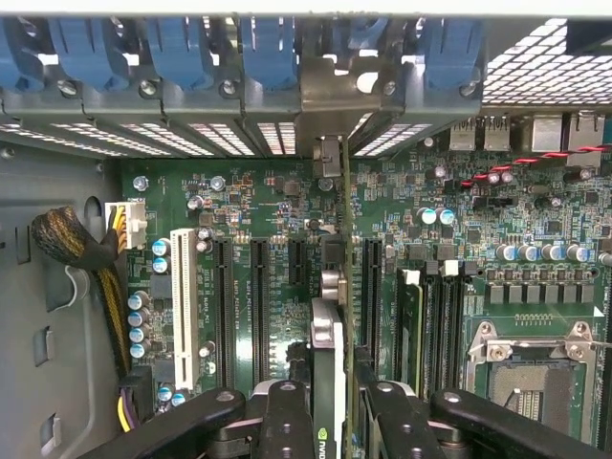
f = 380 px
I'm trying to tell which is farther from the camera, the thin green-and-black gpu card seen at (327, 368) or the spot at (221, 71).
The thin green-and-black gpu card seen at (327, 368) lies farther out.
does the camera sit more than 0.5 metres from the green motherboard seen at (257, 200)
no
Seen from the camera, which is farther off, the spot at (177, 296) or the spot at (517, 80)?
The spot at (177, 296) lies farther out.
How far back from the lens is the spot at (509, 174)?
Around 0.196 metres.
